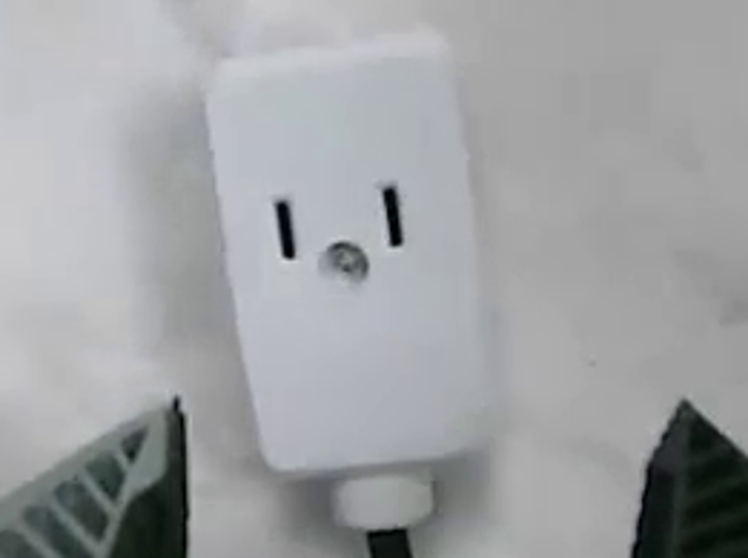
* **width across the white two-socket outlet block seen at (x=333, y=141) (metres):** 0.028
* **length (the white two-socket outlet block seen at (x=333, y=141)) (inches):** 1.9
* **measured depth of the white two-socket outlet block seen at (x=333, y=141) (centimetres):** 14.5
